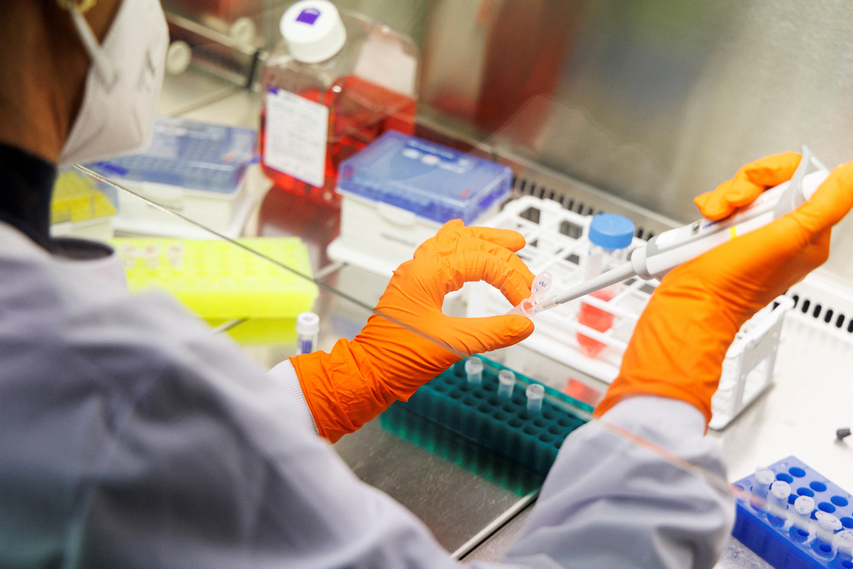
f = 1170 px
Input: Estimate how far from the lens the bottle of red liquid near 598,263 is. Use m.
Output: 0.754 m
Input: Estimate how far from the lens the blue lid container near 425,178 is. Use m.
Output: 0.928 m
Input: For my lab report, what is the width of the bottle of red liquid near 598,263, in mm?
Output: 25 mm
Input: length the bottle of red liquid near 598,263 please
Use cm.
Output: 9.4 cm
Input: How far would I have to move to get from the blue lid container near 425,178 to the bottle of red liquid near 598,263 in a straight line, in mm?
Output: 218 mm
